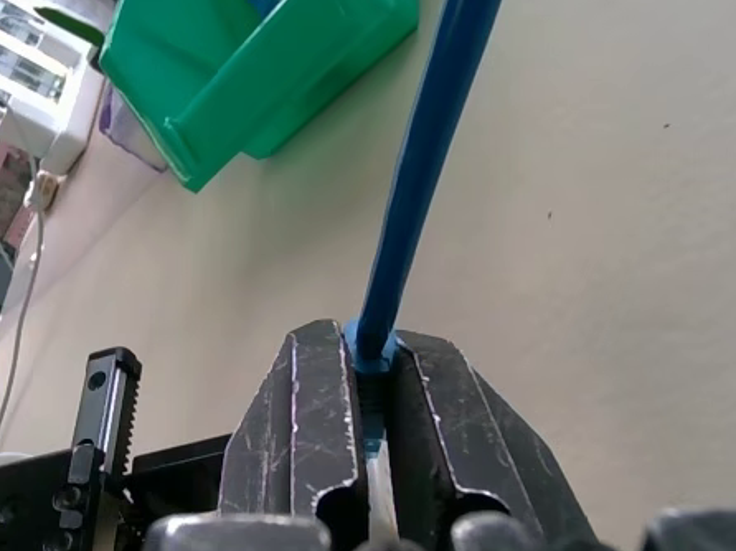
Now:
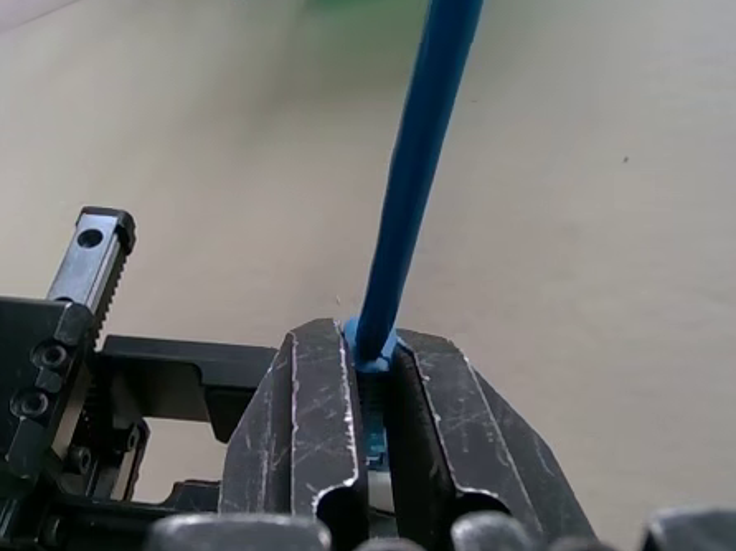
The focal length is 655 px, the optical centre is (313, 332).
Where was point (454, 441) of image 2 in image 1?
on the gripper
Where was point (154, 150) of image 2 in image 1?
[177, 335]
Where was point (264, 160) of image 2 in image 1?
[259, 312]
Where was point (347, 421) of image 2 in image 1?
on the gripper
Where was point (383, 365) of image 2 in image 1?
on the gripper
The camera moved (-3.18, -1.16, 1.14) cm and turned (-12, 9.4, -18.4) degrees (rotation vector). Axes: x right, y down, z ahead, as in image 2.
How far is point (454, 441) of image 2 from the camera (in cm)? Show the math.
Match in image 1: it moves with the camera, so can't triangulate
Depth ≈ 7.0 cm
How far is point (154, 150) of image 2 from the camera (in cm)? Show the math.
Match in image 1: (177, 335)
Lens distortion: small
Corrected for the turn = (177, 335) rotated by (12, -9.4, 18.4) degrees = (85, 129)
Disparity in x = 85 − 154 = -69 px
Pixels from centre = 85 − 313 = -228 px
Depth = (focal length × move right − pixels from centre × move ahead) / disparity = (655 × (-3.18) − (-228) × 1.14) / (-69) = (-2082.9 − (-259.92)) / (-69) = -1822.98 / (-69) = 26.4 cm
